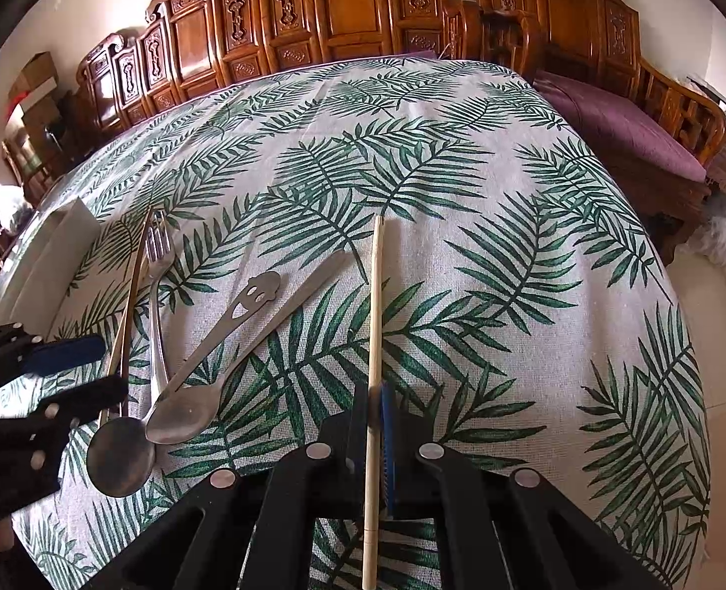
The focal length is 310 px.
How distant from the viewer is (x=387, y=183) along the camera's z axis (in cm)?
20.8

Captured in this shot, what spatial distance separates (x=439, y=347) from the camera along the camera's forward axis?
13.5 centimetres

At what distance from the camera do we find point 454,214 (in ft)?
0.60

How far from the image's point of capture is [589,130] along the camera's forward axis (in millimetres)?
477

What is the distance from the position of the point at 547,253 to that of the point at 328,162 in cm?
17.7

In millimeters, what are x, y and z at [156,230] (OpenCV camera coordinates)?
(-185, -61, 226)

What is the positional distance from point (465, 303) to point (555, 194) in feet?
0.42

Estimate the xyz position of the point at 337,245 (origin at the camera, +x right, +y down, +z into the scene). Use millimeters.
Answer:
(-15, -29, 179)

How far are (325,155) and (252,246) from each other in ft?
0.35

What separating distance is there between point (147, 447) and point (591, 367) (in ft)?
0.75

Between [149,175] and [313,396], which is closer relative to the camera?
[313,396]

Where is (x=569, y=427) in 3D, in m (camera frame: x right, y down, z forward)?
(0.091, 0.057, 0.103)

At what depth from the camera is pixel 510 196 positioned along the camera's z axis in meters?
0.19

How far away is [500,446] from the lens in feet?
0.35

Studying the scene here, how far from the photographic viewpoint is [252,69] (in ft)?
3.08

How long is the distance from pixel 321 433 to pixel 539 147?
11.33 inches

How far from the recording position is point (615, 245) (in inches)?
6.12

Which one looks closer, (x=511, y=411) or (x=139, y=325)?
(x=511, y=411)

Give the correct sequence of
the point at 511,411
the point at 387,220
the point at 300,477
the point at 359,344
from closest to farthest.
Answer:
1. the point at 300,477
2. the point at 511,411
3. the point at 359,344
4. the point at 387,220

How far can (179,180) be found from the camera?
0.27 m

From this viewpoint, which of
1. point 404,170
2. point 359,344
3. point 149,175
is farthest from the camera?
point 149,175

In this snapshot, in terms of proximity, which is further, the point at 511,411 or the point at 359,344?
the point at 359,344

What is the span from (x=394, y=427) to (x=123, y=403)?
15.7 centimetres
